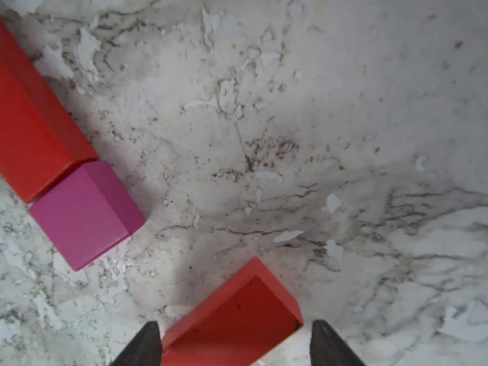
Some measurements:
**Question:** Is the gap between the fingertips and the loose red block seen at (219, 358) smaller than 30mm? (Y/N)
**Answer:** Y.

